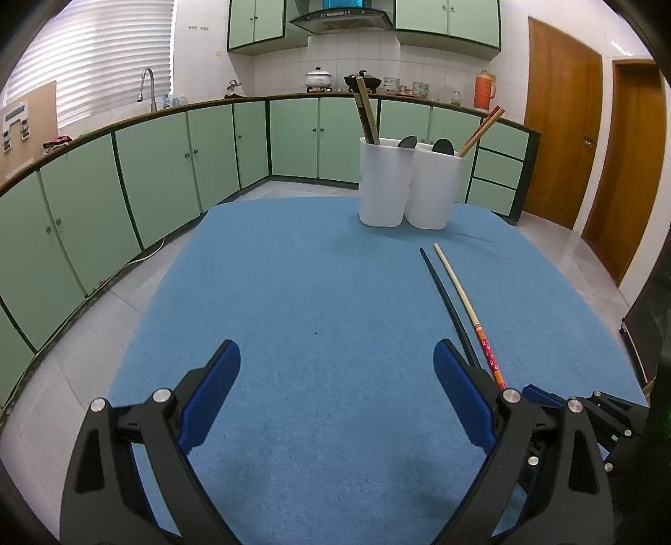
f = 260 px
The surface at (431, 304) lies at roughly 250 mm from the camera.
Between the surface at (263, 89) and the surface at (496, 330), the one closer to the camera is the surface at (496, 330).
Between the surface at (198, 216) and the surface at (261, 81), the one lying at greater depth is the surface at (261, 81).
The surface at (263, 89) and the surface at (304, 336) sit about 2936 mm from each other.
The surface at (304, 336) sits 215 mm from the camera.
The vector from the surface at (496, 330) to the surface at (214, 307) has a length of 285 mm.
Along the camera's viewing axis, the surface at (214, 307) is 237 mm out.
